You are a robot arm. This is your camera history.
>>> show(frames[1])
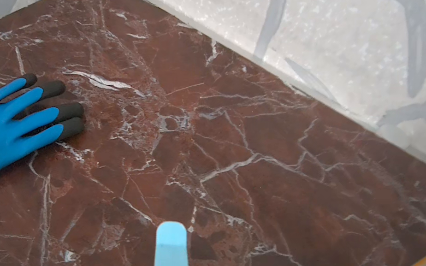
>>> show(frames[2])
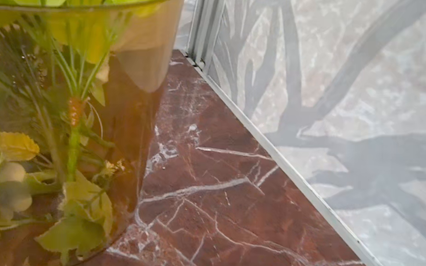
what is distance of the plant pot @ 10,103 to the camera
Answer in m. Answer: 0.114 m.
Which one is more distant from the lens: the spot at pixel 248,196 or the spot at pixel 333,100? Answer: The spot at pixel 333,100.
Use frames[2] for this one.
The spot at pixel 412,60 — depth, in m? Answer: 0.300 m.
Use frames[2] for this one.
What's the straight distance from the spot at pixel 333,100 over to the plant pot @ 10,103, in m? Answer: 0.331 m.
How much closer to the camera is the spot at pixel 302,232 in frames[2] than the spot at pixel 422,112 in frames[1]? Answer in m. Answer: 0.155 m.
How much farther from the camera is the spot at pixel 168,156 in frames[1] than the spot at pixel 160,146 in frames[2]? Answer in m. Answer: 0.050 m.
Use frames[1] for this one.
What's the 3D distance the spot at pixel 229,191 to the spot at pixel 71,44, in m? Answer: 0.313 m.
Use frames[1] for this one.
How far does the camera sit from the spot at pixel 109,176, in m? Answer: 0.334 m.
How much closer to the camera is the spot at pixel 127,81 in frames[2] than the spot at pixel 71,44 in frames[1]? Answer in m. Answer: 0.315 m.
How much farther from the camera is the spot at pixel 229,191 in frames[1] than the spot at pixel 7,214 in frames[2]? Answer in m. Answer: 0.196 m.
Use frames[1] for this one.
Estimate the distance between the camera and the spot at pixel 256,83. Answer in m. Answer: 0.463 m.
